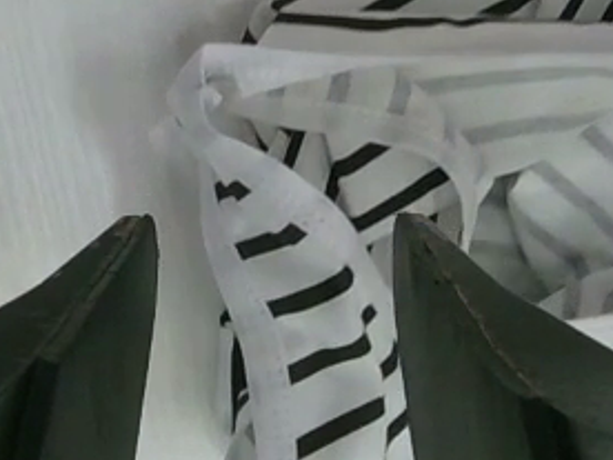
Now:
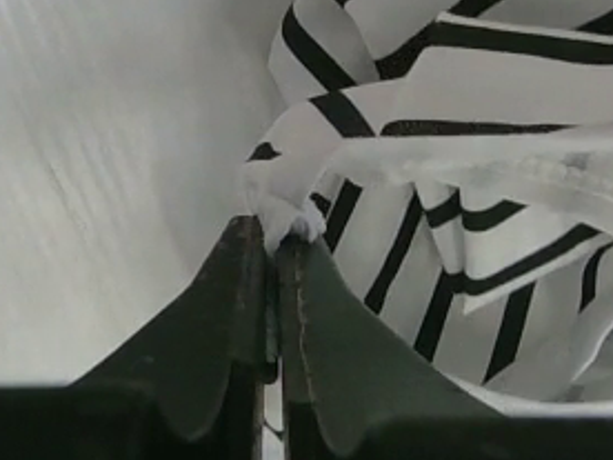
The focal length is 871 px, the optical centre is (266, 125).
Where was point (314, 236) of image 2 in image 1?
moved
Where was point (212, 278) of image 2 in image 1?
on the gripper
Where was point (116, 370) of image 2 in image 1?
on the gripper
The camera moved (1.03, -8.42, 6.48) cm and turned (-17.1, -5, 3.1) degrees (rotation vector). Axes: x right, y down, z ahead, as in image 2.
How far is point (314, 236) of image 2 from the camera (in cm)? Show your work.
In image 1: it moved, so can't triangulate
Depth by eye ≈ 13.4 cm
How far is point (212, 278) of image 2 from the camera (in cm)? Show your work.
In image 1: it moves with the camera, so can't triangulate
Depth by eye ≈ 11.2 cm
